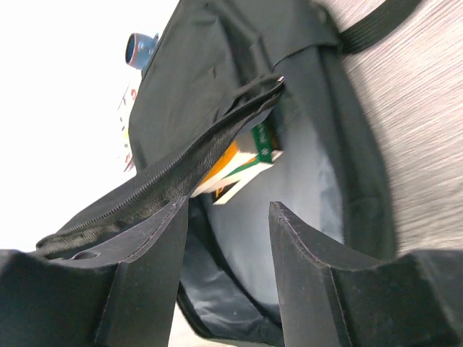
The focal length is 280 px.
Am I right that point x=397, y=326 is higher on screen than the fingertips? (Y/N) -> N.
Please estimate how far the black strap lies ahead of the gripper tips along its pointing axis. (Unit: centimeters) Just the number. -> 17
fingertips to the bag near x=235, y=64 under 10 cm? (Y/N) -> N.
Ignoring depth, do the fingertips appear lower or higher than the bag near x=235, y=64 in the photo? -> Lower.
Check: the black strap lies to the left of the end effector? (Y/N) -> N.
